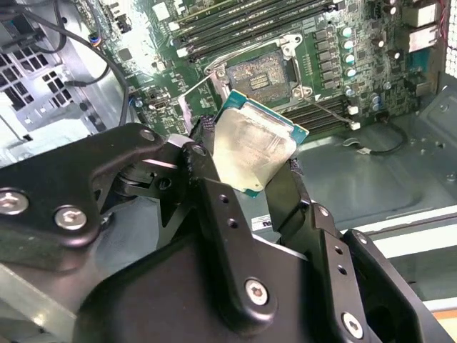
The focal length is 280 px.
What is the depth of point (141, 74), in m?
0.300
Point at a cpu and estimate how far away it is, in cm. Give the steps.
Pixel: (251, 143)
Edge pixels: (216, 116), (279, 167)
Span in pixels = sqrt((279 - 216)^2 + (167 - 116)^2) = 81 px
Real span ≈ 4.4 cm
Distance from the camera = focal length * real span / span in pixels = 280 * 4.4 / 81 = 15.2 cm
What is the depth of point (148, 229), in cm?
32.1
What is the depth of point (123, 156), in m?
0.087
